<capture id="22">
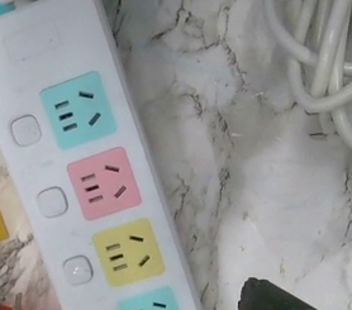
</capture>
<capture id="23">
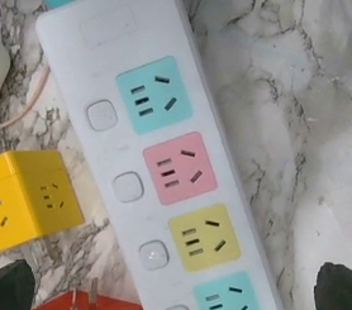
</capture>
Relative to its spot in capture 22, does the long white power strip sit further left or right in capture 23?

right

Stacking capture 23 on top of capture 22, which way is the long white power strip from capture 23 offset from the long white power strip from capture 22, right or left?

right

